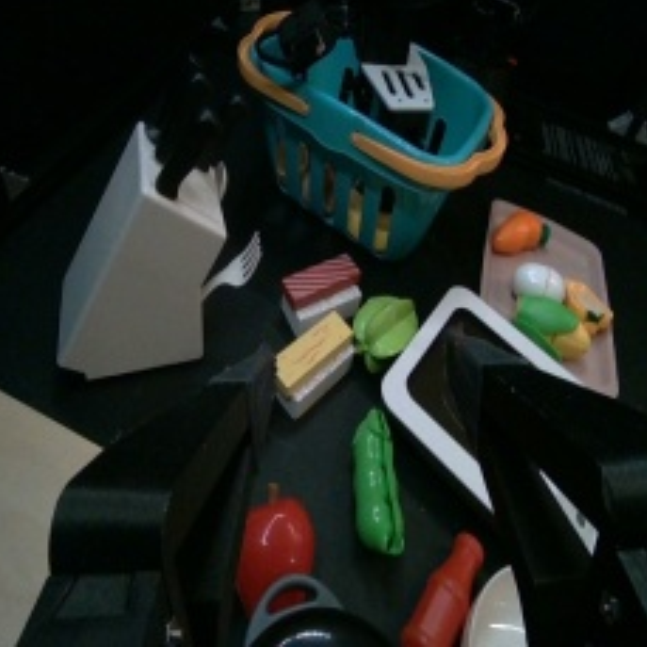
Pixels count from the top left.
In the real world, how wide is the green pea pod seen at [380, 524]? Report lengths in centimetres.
roughly 2.5 cm
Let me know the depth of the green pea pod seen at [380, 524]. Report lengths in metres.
roughly 0.266 m
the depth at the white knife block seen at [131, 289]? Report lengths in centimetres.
roughly 28.3 cm
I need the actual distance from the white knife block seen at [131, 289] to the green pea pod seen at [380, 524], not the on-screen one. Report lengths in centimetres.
roughly 19.1 cm
